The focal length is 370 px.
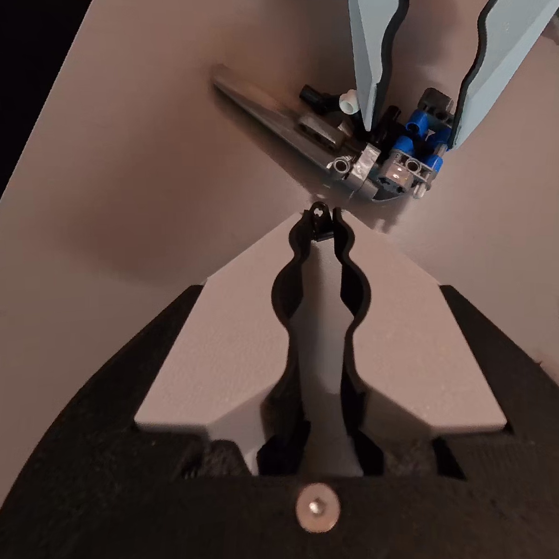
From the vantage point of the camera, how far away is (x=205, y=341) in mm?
83

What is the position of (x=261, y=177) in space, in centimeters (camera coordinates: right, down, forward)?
(-0.7, -4.8, 16.9)

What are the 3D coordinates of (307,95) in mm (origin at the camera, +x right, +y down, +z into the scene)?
(15, -90, 173)

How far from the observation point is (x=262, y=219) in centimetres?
16.6

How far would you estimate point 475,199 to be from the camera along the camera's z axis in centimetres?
17.9

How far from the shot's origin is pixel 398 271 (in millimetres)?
96

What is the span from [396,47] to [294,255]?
16.3 centimetres

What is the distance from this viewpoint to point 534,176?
0.607 ft

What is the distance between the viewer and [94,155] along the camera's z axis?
16.4cm

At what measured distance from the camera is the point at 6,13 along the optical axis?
296 millimetres

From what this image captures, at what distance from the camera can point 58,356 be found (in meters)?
0.15

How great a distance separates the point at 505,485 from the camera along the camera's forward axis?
55 millimetres

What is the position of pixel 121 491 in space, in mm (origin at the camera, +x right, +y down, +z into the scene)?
(-22, 30, 60)
